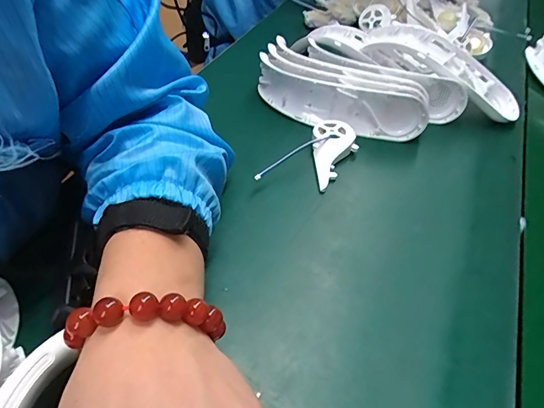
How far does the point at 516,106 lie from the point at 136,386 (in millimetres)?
493

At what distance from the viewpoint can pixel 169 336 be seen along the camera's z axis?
196 mm

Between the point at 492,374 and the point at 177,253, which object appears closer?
the point at 177,253

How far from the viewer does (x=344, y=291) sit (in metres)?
0.308

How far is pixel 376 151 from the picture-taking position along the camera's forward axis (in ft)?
1.415

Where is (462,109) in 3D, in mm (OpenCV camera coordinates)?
(211, -105, 448)

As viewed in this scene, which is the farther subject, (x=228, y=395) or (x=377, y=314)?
(x=377, y=314)

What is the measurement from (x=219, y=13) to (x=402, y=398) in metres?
0.737

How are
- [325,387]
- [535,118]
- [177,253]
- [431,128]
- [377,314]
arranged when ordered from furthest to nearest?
[535,118]
[431,128]
[377,314]
[325,387]
[177,253]

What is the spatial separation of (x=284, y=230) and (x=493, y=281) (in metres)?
0.172

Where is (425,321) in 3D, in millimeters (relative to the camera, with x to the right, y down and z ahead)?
(111, 85, 292)

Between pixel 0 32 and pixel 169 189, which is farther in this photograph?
pixel 169 189

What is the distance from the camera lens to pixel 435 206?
37.8 centimetres

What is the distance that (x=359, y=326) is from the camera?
289 mm

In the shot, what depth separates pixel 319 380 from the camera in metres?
0.262

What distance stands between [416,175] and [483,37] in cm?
29.0

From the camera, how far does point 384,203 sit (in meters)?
0.380

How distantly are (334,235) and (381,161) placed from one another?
12.3 cm

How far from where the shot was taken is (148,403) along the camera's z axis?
0.553ft

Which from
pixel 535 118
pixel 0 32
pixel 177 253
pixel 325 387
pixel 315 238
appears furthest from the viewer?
pixel 535 118

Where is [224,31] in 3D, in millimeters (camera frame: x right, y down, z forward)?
(-98, -357, 835)

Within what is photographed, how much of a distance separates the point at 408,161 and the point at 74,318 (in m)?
0.349

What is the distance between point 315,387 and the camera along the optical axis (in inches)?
10.18
